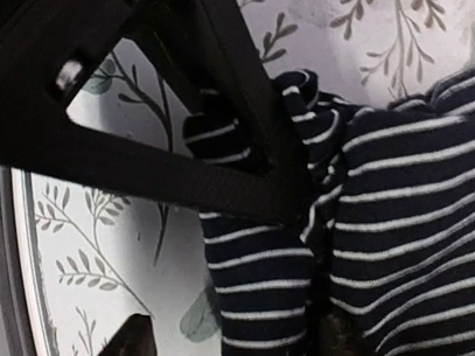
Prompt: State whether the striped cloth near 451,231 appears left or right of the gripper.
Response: From what I can see, right.

